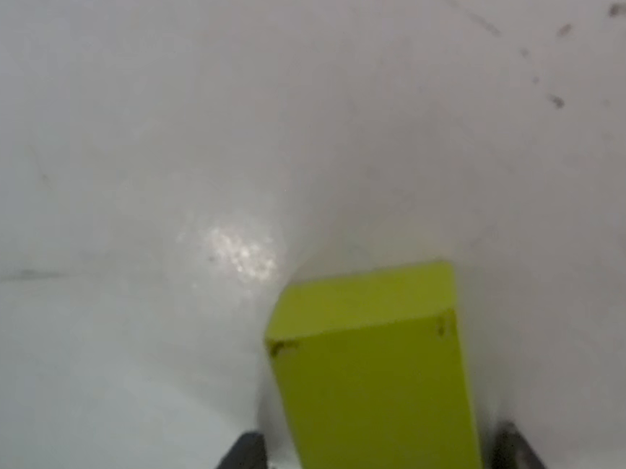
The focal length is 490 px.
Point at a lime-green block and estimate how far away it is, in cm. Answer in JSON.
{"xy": [362, 339], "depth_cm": 7.2}
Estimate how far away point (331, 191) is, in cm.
8.0
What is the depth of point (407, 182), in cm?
7.9
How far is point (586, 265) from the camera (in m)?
0.08
